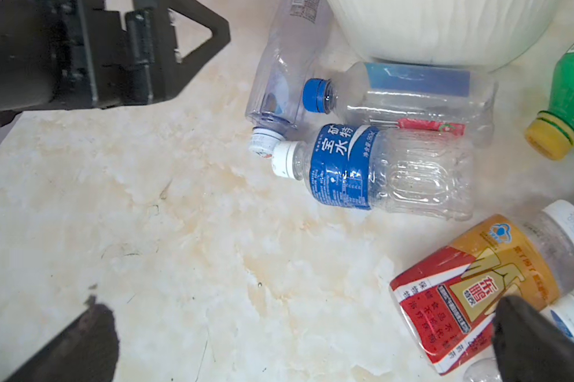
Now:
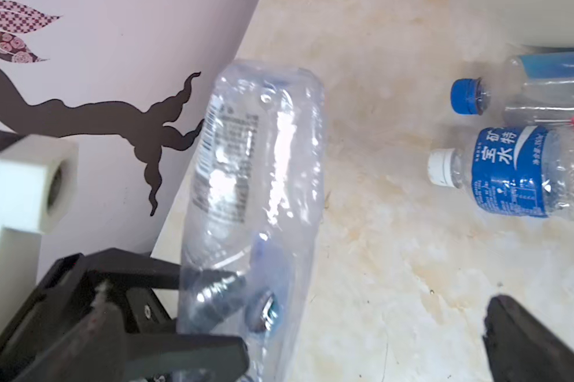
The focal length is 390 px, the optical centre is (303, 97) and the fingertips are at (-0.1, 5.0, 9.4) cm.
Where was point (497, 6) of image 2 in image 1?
[349, 7]
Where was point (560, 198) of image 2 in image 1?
[381, 189]
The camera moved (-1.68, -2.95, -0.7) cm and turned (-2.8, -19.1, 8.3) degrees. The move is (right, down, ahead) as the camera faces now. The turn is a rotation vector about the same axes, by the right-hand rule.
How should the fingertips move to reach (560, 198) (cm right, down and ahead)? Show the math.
In image 1: (381, 189)
Lens distortion: small
Without the rotation = (381, 189) rotated by (2.8, 19.1, -8.3) degrees = (543, 156)
Disparity in y = 156 − 198 = -42 px
Pixels from centre = 156 − 97 = 59 px
Depth = (focal length × move down − pixels from centre × move ahead) / disparity = (390 × (-2.95) − 59 × (-0.7)) / (-42) = (-1150.5 − (-41.3)) / (-42) = -1109.2 / (-42) = 26.4 cm
Right of the camera ≈ 17.5 cm
Down from the camera ≈ 6.4 cm
Offset = (right, down, depth) − fingertips = (17.5, 6.4, 26.4) − (-0.1, 5.0, 9.4) = (17.6, 1.4, 17.0) cm
Is that point where the fingertips would close? no
